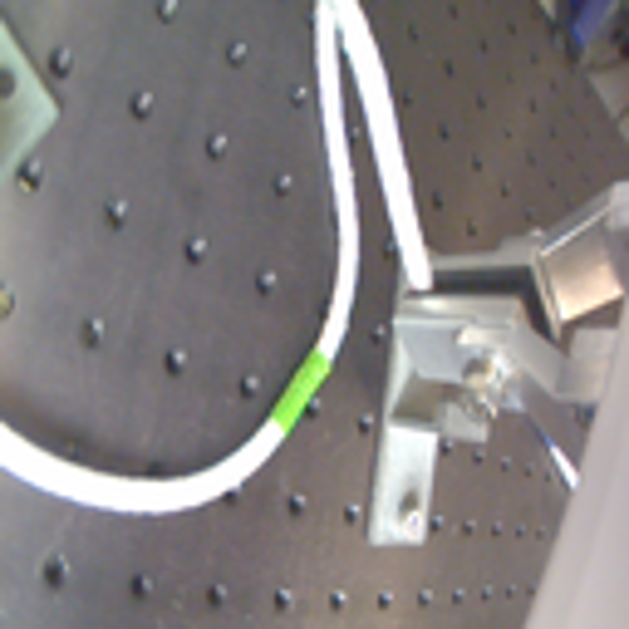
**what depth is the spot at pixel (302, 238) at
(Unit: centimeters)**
16.5 cm.

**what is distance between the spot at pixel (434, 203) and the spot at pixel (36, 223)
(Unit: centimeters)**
15.5 cm.

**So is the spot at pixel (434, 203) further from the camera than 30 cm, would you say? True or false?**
False.

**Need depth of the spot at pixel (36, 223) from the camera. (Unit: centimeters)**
11.7 cm.

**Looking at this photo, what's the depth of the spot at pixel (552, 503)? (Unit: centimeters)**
26.9 cm.

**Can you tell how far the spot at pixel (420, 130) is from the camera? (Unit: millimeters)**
202 mm.

